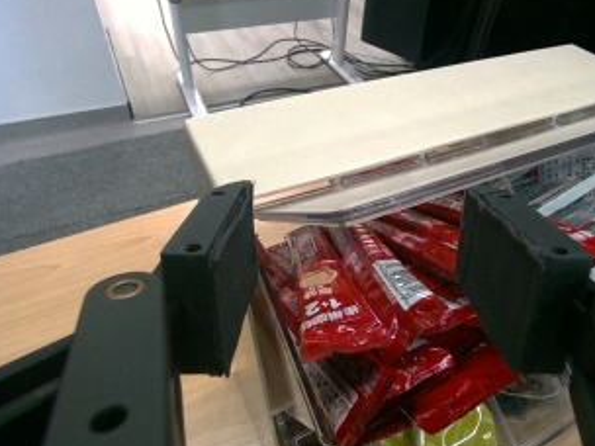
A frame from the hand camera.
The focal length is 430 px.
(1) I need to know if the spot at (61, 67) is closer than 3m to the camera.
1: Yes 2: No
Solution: 1
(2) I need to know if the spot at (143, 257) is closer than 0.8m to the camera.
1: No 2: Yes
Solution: 2
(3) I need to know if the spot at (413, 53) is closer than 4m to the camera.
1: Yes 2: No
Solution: 1
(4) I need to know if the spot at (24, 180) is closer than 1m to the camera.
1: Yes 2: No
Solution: 2
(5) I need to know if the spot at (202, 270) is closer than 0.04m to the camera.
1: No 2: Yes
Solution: 1
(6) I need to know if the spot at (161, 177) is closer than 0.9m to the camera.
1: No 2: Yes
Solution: 1
